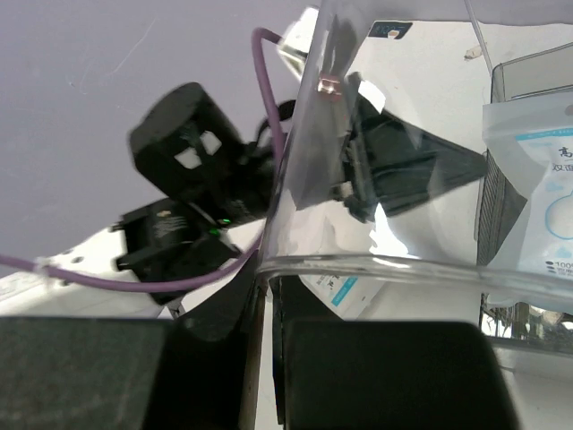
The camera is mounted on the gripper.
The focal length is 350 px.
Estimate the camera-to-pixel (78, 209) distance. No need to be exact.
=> 602 millimeters.
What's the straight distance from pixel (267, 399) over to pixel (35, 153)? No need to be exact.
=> 514 millimeters.
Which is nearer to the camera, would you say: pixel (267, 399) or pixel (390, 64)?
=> Pixel (267, 399).
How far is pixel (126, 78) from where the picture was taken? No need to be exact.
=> 558 millimeters.
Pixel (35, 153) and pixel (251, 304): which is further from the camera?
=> Pixel (35, 153).
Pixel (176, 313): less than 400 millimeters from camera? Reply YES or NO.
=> NO.
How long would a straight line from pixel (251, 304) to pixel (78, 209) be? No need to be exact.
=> 621 millimeters.
